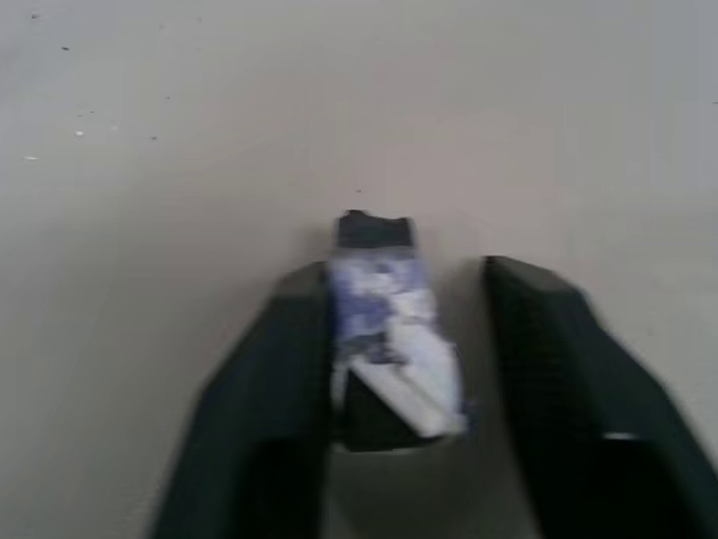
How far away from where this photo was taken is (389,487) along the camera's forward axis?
0.087m

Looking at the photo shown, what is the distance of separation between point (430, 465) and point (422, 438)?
0.013m

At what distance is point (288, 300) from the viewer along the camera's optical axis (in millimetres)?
79

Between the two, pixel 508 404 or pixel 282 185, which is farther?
pixel 282 185

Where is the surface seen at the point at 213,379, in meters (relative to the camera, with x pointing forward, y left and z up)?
(0.067, 0.019, -0.014)

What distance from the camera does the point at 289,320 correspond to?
74 mm

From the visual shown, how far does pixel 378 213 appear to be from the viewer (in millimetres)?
110

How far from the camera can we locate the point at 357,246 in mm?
93

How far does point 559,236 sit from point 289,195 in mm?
57

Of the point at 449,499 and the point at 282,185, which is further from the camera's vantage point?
the point at 282,185

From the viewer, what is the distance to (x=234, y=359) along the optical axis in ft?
0.226

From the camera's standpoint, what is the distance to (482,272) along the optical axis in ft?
0.335

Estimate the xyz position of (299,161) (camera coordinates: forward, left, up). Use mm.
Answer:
(116, 13, 24)

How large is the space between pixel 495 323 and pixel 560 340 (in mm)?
26

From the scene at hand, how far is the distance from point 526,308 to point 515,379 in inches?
0.47

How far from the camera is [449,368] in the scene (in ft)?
0.266

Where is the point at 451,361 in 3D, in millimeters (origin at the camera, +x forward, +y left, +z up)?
(82, -15, -14)

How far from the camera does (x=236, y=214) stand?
11.2 centimetres
